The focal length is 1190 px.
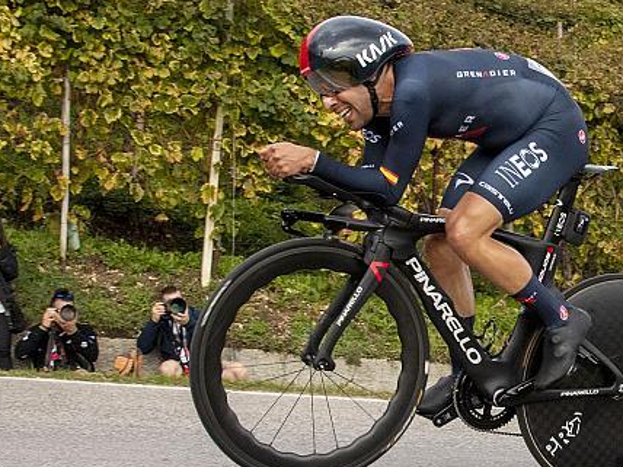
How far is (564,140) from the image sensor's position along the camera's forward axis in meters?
4.68

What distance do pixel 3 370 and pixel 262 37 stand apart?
163 inches

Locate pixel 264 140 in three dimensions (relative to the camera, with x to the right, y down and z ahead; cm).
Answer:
(-44, -86, 1102)

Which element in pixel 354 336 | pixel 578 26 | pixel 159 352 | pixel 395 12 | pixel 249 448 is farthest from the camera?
pixel 578 26

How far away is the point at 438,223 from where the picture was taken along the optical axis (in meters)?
4.52

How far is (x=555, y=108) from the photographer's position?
4.71 metres

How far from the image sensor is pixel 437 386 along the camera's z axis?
471 centimetres

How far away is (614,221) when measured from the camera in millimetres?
12328

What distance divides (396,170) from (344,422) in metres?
1.11

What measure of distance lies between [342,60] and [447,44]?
25.6 feet

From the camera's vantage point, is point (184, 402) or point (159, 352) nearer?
point (184, 402)

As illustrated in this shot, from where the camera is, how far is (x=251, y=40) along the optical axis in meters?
10.9

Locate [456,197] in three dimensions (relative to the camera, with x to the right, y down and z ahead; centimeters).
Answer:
(58, -14, 475)

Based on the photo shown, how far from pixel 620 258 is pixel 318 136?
361cm

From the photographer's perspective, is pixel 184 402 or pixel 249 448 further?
pixel 184 402

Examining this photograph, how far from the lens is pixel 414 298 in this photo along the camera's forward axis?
4503 mm

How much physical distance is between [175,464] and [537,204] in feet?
5.85

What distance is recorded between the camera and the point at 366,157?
464 centimetres

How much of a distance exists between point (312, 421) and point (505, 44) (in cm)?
810

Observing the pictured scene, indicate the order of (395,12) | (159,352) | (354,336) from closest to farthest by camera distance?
(354,336)
(159,352)
(395,12)

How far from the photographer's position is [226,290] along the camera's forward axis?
420 cm

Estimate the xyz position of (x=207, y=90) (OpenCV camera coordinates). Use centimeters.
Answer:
(-93, -128, 1068)
